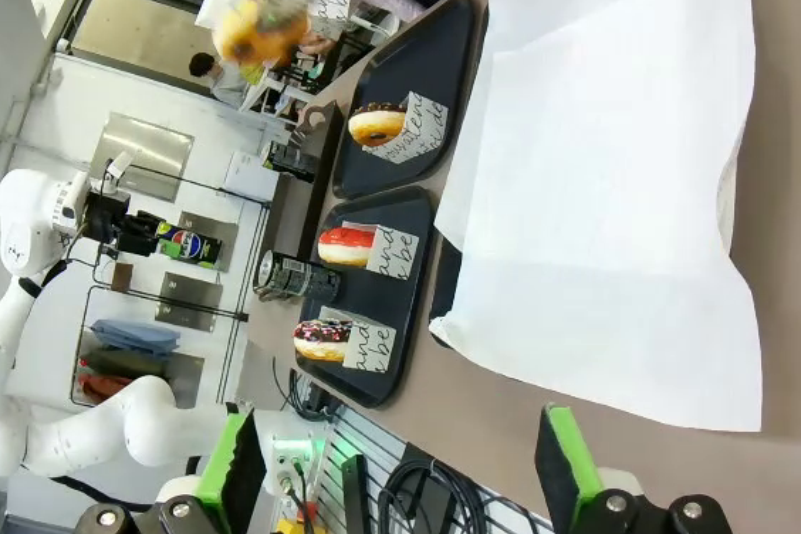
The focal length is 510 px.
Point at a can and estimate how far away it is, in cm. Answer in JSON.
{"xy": [283, 274], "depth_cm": 69.4}
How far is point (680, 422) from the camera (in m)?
0.256
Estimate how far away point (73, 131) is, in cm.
346.4
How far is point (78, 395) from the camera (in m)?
3.434
